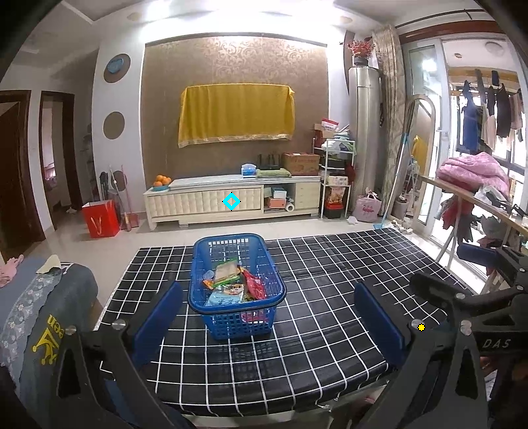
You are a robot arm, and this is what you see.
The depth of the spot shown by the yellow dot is 0.06 metres.
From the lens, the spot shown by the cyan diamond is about 1.85 metres away.
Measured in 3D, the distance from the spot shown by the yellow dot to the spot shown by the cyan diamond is 1.84 metres.
